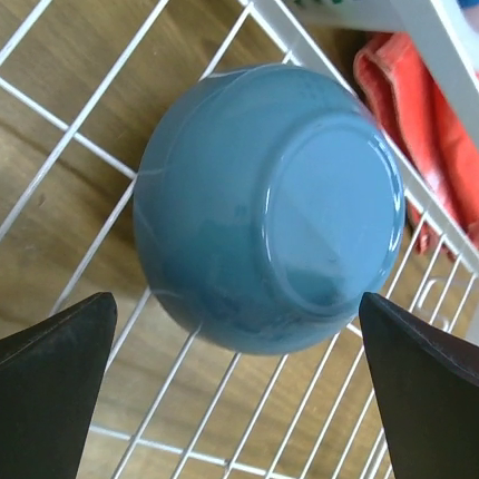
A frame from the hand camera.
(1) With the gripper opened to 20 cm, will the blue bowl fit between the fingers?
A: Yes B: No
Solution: A
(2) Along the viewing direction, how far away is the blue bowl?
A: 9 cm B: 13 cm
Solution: B
